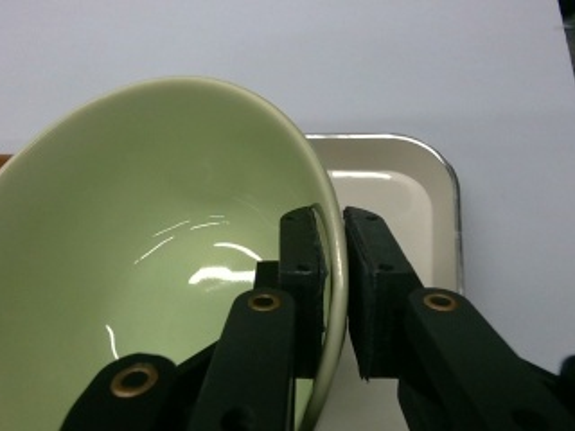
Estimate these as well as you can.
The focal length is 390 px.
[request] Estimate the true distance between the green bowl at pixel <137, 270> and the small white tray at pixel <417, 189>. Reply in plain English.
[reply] The small white tray at pixel <417, 189> lies at a distance from the green bowl at pixel <137, 270> of about 13.2cm.
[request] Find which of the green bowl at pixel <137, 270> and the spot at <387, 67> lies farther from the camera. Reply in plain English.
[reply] When the green bowl at pixel <137, 270> and the spot at <387, 67> are compared by camera distance, the farther is the spot at <387, 67>.
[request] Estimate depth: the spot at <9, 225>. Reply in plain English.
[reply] The spot at <9, 225> is at a depth of 14.7cm.
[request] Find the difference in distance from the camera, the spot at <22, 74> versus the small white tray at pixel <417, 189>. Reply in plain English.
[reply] The depth of the spot at <22, 74> minus the depth of the small white tray at pixel <417, 189> comes out to 12.7cm.
